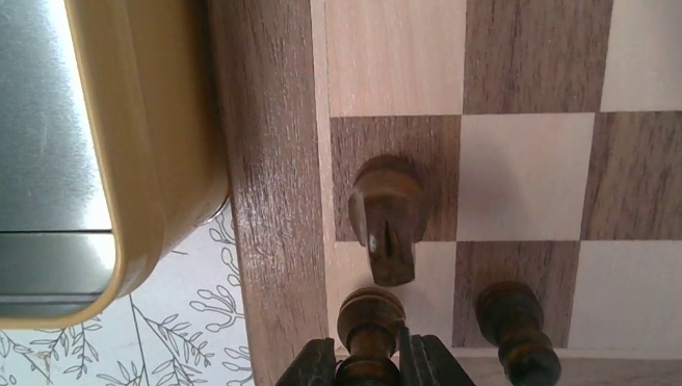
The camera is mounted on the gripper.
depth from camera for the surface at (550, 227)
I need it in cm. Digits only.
10.4
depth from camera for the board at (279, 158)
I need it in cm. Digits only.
10.8
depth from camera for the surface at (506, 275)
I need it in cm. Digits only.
10.9
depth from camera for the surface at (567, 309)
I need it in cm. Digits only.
11.0
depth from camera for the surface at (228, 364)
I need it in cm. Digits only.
15.7
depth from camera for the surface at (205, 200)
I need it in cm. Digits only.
11.4
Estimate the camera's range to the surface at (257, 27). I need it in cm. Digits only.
10.0
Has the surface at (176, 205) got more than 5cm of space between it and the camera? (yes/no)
yes
